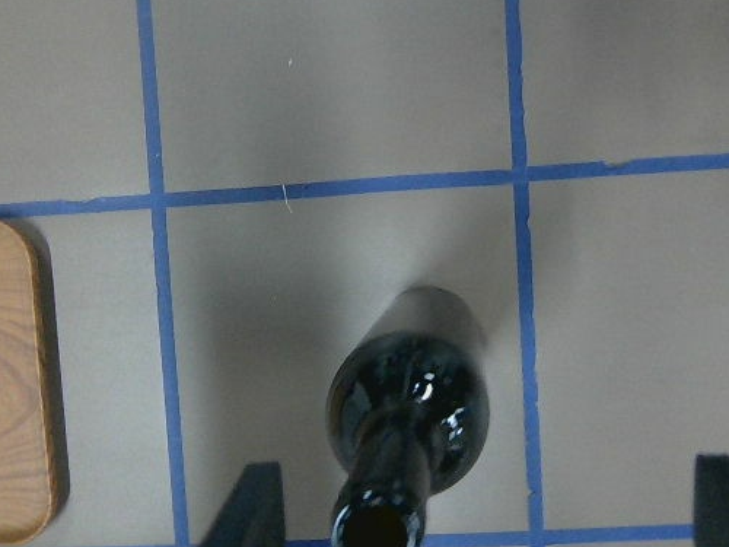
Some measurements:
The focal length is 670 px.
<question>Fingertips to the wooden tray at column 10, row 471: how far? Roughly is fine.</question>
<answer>Approximately 450 mm.</answer>
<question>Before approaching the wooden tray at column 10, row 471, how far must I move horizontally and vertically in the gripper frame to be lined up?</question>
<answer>307 mm to the left; 142 mm down.</answer>
